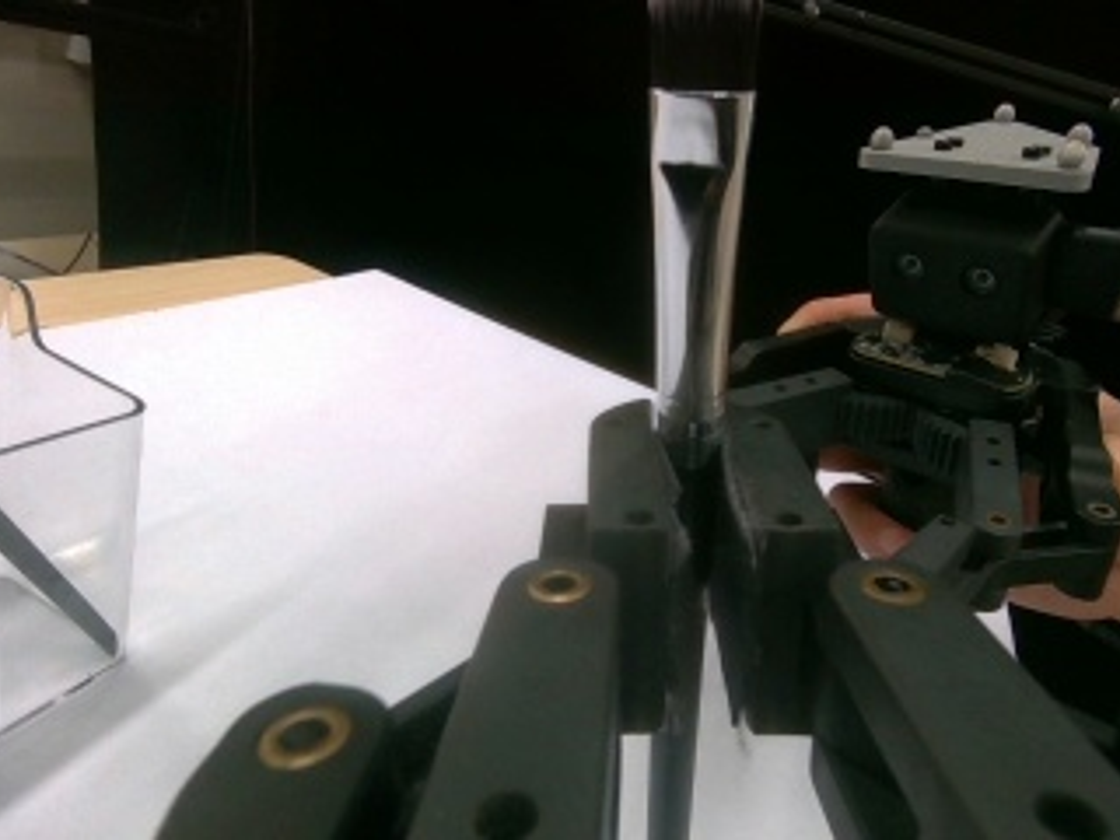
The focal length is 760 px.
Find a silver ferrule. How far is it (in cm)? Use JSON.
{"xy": [698, 120], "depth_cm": 7.3}
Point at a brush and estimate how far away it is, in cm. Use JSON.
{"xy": [719, 68], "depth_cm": 7.1}
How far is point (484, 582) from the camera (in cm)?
30.6
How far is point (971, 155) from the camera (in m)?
0.198
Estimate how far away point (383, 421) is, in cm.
39.7
